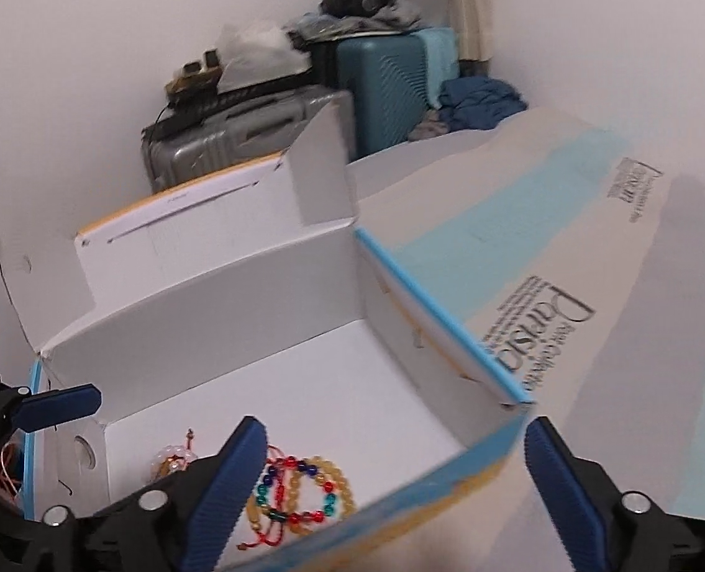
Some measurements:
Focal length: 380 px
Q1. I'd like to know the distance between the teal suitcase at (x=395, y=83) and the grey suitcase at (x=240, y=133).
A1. 41.1 cm

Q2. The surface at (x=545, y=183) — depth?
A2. 67.8 cm

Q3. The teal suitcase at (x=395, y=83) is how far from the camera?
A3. 84.6 cm

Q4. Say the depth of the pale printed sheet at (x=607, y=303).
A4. 42.6 cm

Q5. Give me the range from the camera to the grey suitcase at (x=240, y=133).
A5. 67.4 cm

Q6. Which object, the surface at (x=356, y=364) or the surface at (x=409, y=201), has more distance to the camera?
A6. the surface at (x=409, y=201)

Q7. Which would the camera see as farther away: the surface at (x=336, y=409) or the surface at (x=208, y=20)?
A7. the surface at (x=208, y=20)

